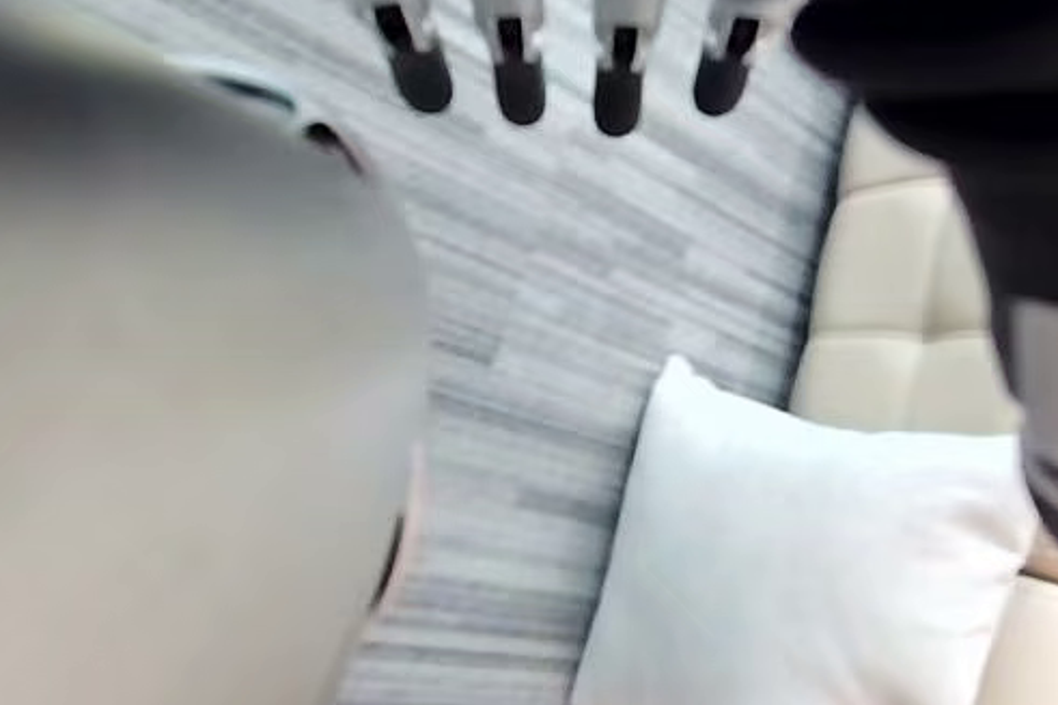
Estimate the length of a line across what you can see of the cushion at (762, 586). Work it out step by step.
Physical size ≈ 31.9 cm
Edge pixels: (614, 550), (989, 642)
Size in pixels = sqrt((989 - 614)^2 + (642 - 550)^2) = 386 px
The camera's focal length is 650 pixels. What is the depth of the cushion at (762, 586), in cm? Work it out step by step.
Distance from the camera = focal length * physical size / size in pixels = 650 * 31.9 / 386 = 53.7 cm
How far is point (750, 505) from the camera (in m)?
0.57
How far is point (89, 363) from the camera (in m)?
0.13
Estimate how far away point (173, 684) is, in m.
0.13
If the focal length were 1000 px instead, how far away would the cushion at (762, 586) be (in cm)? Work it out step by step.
Distance from the camera = focal length * physical size / size in pixels = 1000 * 31.9 / 386 = 82.6 cm
